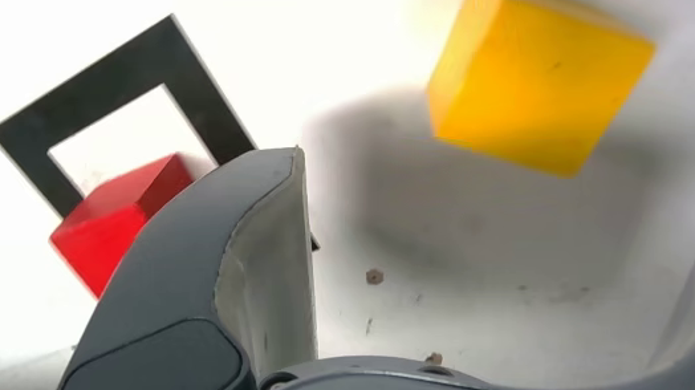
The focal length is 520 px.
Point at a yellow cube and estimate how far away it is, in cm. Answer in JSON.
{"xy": [536, 70], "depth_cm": 12.9}
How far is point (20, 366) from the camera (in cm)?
28.7
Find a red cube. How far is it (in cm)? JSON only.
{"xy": [94, 236], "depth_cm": 17.7}
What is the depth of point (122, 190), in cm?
18.9
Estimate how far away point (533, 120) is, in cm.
13.5
